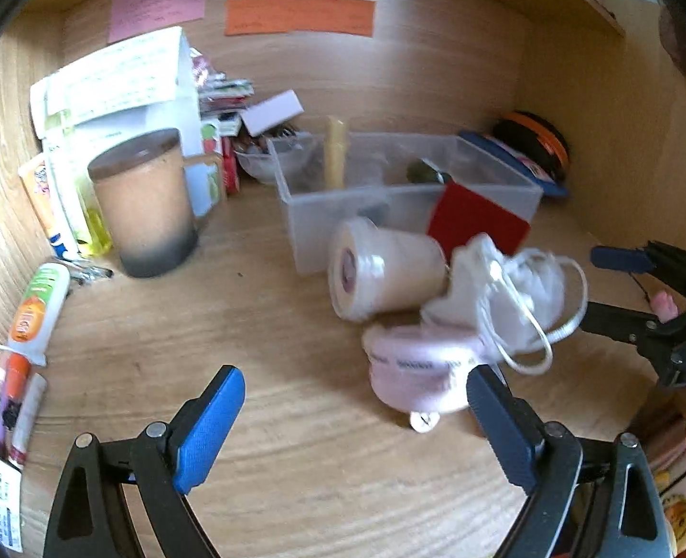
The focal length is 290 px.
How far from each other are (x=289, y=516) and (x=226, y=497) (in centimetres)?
3.5

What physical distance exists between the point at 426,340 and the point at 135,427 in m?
0.182

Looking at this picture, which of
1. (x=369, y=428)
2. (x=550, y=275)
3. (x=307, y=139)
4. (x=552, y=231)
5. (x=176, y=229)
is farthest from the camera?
(x=552, y=231)

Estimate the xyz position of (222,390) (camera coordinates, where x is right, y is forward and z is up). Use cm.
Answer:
(-4.1, 8.9, -3.7)

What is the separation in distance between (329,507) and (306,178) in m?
0.342

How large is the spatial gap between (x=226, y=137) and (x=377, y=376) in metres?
0.297

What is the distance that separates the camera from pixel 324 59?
1.109 ft

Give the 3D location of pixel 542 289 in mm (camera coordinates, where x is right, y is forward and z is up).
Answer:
(99, 122, -5)

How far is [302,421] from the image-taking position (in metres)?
0.153

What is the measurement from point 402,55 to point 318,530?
1.789 feet

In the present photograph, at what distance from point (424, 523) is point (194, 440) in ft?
0.405

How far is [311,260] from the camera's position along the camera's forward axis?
0.769 feet

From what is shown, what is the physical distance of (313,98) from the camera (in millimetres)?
376

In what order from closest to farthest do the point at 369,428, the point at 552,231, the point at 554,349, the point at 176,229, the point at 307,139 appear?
the point at 369,428 < the point at 554,349 < the point at 176,229 < the point at 307,139 < the point at 552,231

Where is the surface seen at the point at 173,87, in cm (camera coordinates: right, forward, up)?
(-14.2, 17.6, 15.9)

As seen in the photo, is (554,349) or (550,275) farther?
(554,349)

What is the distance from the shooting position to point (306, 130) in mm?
406

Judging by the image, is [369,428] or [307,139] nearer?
[369,428]

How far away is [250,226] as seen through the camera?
296mm

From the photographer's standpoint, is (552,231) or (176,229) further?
(552,231)

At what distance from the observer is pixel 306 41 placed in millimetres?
313

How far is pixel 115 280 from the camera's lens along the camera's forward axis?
8.89 inches

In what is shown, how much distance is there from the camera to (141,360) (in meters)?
0.170
